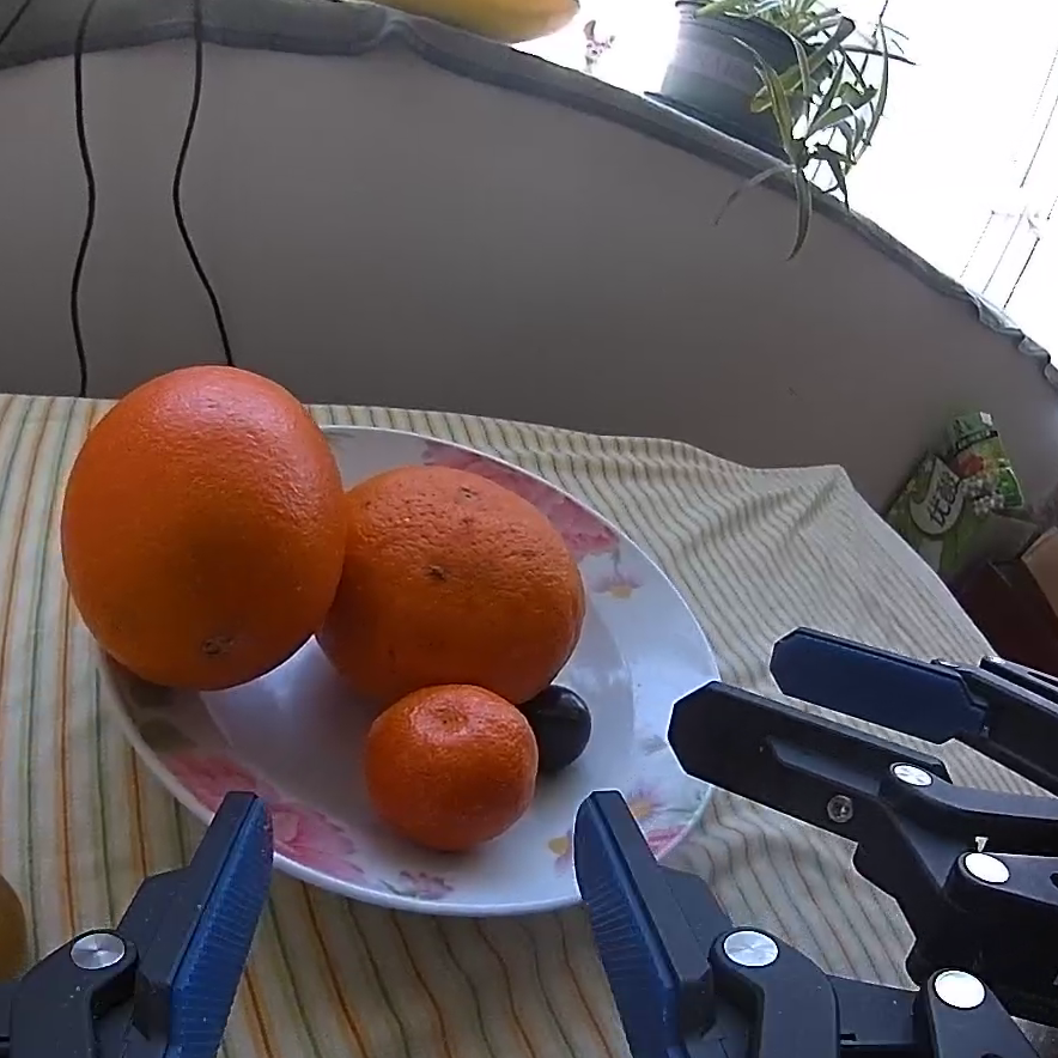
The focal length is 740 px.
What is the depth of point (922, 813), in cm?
9.3
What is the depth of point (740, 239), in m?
0.47
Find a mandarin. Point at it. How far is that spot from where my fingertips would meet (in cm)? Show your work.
Where the fingertips would meet: pixel (422, 810), depth ≈ 13.1 cm
Mandarin: pixel (451, 766), depth ≈ 14.6 cm
Ahead = object depth - fingertip depth = 14.6 - 13.1 = 1.5 cm
Right of the fingertips ≈ 0.6 cm
Down from the fingertips ≈ -0.5 cm
Total distance = √(ahead² + right² + down²) = √(1.5² + 0.6² + (-0.5)²) = 1.7 cm
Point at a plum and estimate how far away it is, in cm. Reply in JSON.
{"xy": [563, 728], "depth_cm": 19.0}
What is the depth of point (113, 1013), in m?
0.07
